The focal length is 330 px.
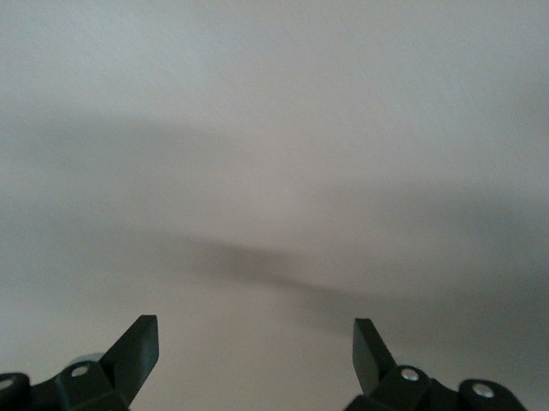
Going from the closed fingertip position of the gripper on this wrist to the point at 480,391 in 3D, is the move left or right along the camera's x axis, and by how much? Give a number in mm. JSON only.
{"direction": "right", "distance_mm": 68}

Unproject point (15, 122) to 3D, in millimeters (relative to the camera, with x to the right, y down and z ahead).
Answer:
(-183, -61, 231)

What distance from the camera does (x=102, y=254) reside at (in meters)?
0.252

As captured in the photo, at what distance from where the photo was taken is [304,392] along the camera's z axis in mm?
269

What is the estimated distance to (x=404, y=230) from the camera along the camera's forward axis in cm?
22.7

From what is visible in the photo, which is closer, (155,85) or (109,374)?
(109,374)

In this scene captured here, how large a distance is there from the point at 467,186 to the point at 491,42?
87 millimetres

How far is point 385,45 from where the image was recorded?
0.200m

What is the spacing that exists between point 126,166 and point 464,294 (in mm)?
255

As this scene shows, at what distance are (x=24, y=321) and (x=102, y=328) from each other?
0.068m

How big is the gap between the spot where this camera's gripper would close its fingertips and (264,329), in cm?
9.7

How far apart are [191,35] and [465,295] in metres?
0.255

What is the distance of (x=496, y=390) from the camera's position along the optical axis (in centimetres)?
9.4

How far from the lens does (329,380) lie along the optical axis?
0.865ft

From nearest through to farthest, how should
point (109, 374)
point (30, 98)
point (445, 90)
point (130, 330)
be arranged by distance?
point (109, 374), point (130, 330), point (445, 90), point (30, 98)

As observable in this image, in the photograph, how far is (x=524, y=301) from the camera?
9.13 inches

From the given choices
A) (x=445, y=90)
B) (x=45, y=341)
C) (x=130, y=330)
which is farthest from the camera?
(x=45, y=341)

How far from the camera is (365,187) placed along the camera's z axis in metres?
0.222

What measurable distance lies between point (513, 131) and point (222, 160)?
0.187m

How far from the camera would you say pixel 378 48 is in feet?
0.658

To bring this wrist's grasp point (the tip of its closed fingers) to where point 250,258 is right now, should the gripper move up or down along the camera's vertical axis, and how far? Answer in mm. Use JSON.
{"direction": "up", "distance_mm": 27}

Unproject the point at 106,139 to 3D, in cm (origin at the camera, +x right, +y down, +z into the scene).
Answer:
(-11.8, -4.9, 22.9)

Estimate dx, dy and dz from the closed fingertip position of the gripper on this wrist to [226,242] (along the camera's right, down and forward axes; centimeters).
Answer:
(-2.7, -3.8, 7.7)

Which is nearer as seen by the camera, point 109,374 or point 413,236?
point 109,374

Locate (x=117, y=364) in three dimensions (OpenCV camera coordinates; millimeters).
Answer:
(-56, 54, 115)

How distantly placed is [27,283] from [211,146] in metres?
0.190

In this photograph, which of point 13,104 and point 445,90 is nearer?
point 445,90
